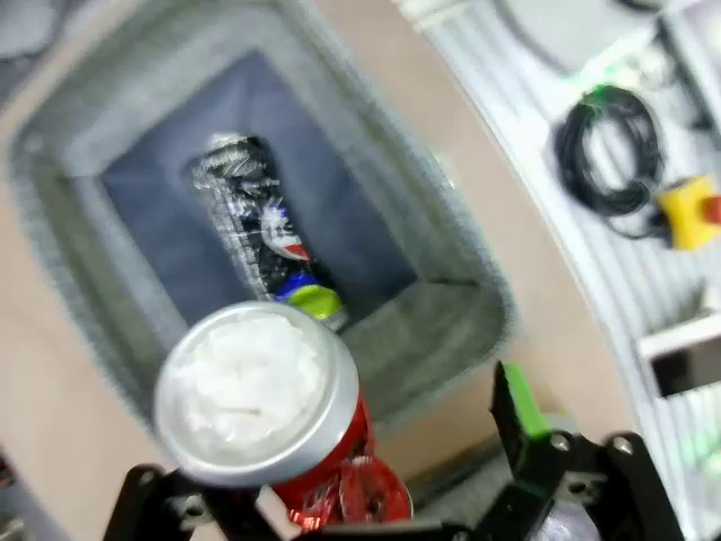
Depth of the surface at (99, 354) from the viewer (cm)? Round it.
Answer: 21
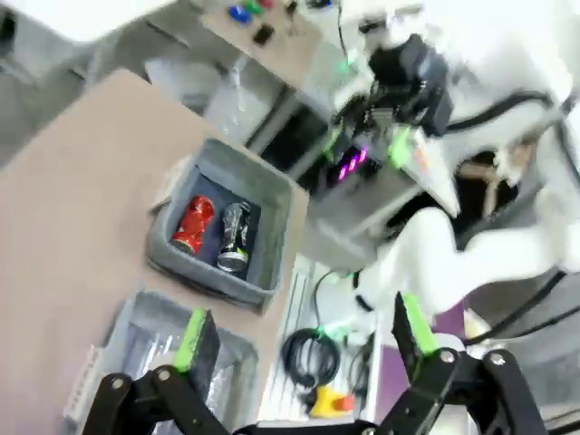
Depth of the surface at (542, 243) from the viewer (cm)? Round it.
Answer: 47
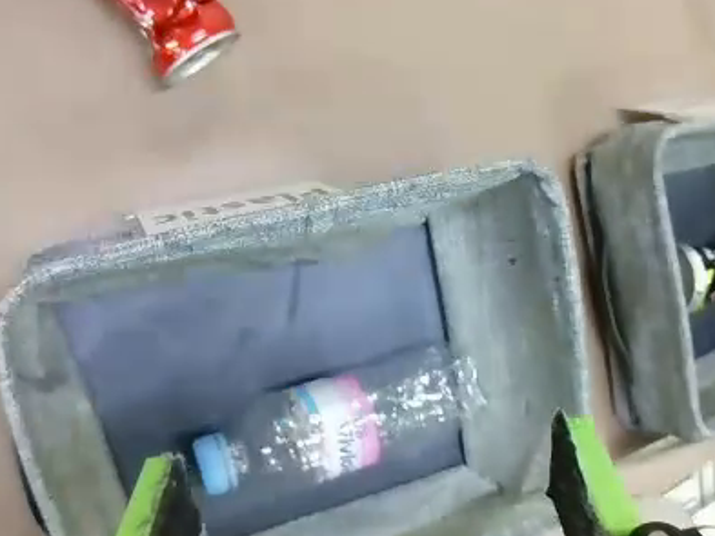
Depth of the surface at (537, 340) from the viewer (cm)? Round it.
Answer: 39
